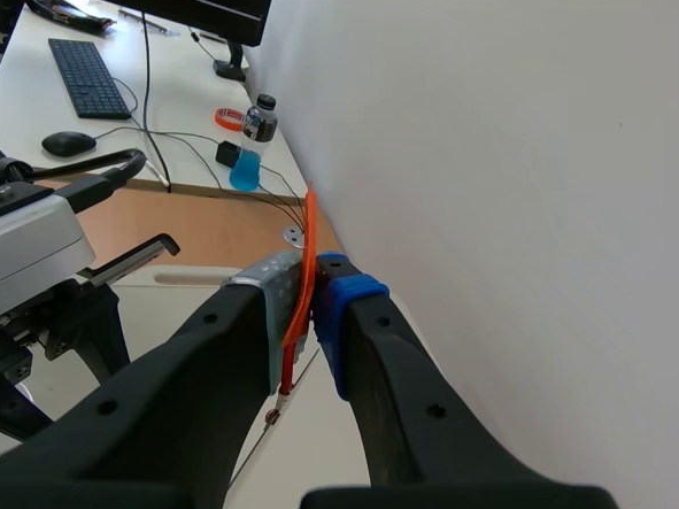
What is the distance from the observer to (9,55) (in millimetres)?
1101

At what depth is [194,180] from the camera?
998mm

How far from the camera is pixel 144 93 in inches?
46.85

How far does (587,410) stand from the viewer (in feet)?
1.75

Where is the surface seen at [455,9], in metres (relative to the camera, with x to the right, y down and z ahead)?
(0.195, -0.412, 0.748)

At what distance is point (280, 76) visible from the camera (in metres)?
1.39

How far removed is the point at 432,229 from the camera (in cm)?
78.5

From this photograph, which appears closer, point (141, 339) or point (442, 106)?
point (141, 339)

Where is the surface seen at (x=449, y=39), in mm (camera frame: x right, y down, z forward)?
(188, -366, 760)

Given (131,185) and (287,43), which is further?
(287,43)

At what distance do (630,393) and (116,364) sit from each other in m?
0.53

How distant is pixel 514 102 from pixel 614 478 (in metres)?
0.51

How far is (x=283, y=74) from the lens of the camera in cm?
137.0

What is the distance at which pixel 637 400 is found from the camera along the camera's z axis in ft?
1.60

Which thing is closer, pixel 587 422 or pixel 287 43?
pixel 587 422

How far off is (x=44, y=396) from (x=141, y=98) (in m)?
0.99

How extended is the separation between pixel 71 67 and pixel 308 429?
3.757 feet

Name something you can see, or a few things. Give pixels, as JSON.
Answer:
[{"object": "thin orange handle", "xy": [309, 232]}]
